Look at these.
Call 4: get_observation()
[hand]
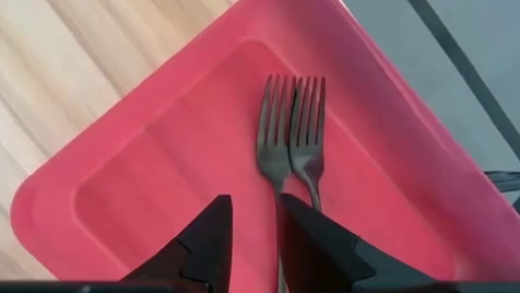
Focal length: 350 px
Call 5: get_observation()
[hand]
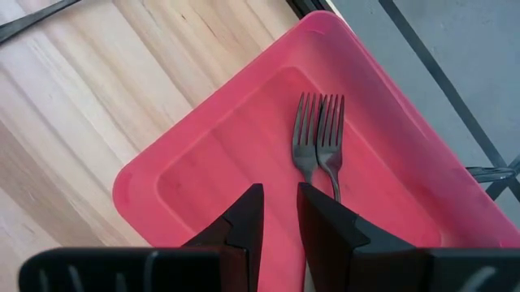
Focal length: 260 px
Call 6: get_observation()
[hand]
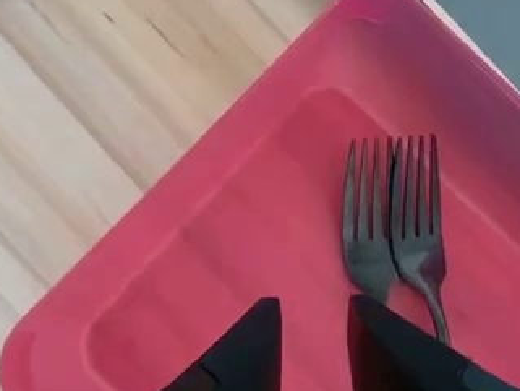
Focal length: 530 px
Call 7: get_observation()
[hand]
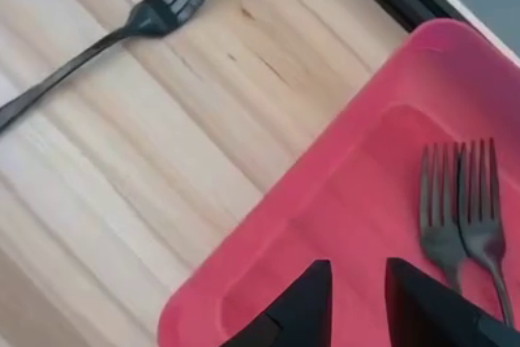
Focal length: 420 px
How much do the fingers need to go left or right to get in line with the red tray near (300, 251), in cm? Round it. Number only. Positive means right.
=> -2
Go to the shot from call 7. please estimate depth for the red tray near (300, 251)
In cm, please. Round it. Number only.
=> 23
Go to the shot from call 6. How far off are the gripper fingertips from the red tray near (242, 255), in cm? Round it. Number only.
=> 12
